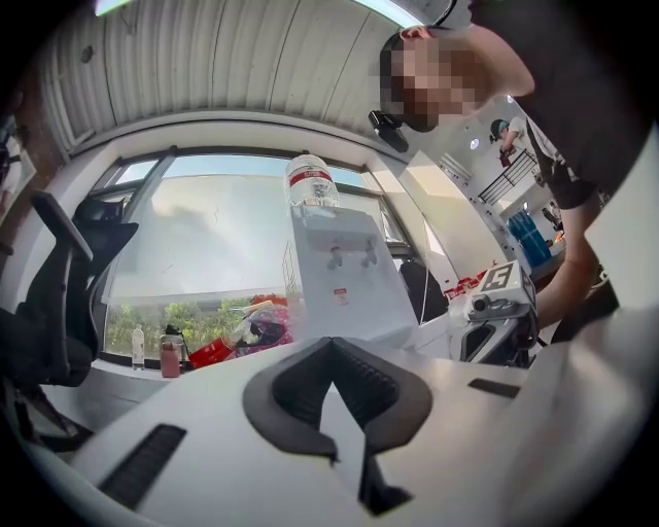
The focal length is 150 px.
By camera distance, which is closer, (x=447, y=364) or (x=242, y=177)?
(x=447, y=364)

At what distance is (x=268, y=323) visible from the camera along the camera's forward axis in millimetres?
557

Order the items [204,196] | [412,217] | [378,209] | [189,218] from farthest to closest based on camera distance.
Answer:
[378,209]
[412,217]
[204,196]
[189,218]

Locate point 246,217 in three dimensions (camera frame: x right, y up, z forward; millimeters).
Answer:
(-629, 340, 1081)

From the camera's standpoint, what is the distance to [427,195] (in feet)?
4.141

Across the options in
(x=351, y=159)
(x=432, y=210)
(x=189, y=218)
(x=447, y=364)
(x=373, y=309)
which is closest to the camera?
(x=447, y=364)

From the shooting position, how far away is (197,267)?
79.5 centimetres

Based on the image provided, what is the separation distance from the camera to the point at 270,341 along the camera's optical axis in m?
0.522

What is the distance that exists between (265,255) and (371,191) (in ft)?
4.686

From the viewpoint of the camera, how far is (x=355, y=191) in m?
1.650

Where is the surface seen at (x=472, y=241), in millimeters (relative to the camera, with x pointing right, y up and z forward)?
(1097, 160, 940)

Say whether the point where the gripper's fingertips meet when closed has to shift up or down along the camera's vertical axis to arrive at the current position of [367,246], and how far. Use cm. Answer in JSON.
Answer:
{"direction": "up", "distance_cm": 9.7}

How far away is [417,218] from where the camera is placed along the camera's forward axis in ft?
4.603

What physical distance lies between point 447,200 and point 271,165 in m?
1.821

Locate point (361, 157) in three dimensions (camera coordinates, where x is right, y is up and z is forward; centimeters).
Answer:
(47.2, 150.3, 196.7)

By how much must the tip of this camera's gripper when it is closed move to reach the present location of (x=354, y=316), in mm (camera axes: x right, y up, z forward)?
(52, -74, 240)

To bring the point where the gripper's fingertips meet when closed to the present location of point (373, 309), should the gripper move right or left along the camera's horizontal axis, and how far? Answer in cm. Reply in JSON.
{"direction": "right", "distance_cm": 10.4}

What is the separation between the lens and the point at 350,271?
415mm

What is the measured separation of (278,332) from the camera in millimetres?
541

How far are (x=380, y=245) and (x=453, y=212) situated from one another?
1.115 metres

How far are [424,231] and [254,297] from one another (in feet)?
4.949

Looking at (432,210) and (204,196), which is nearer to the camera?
(204,196)

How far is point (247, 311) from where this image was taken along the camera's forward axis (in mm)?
606

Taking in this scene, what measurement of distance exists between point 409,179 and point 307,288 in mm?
1708

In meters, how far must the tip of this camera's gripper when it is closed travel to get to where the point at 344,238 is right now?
0.331

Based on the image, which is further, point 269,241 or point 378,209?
point 378,209

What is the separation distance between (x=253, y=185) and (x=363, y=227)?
1277 mm
